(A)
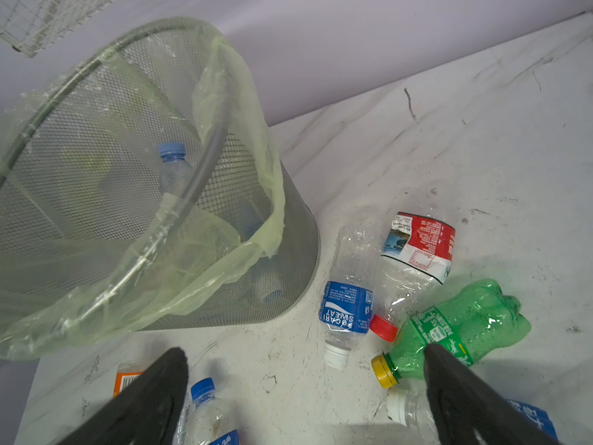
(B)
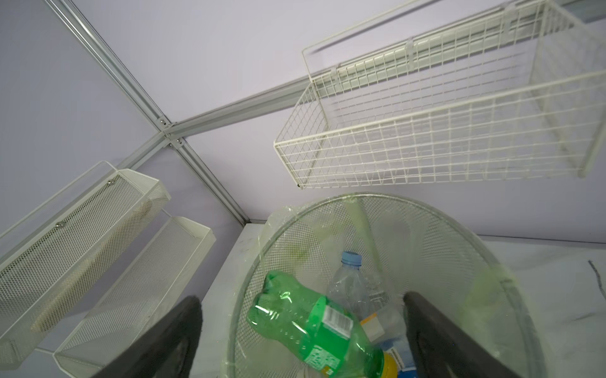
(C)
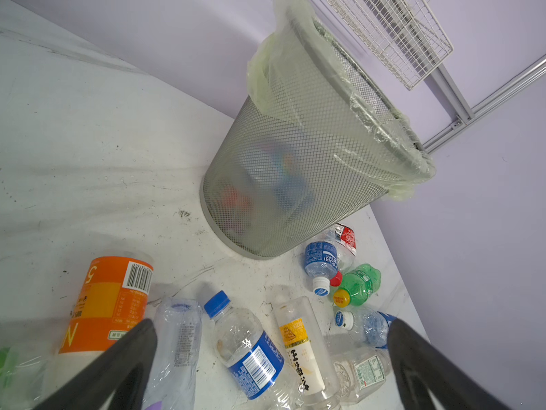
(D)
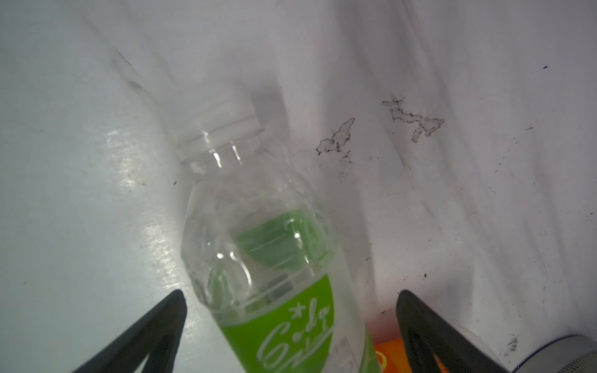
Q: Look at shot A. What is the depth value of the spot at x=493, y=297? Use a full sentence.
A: The depth of the spot at x=493, y=297 is 0.250 m.
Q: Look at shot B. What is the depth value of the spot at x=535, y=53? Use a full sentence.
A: Along the camera's viewing axis, the spot at x=535, y=53 is 0.241 m out.
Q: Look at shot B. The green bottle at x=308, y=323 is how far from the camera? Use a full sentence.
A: Measured from the camera, the green bottle at x=308, y=323 is 0.239 m away.
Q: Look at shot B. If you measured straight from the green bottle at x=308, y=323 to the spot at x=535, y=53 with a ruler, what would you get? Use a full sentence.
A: distance from the green bottle at x=308, y=323 to the spot at x=535, y=53 is roughly 0.385 m
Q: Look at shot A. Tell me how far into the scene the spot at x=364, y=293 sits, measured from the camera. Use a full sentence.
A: Seen from the camera, the spot at x=364, y=293 lies at a depth of 0.301 m.
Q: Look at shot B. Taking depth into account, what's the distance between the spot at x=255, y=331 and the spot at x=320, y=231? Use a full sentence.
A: The distance separating the spot at x=255, y=331 and the spot at x=320, y=231 is roughly 0.147 m.
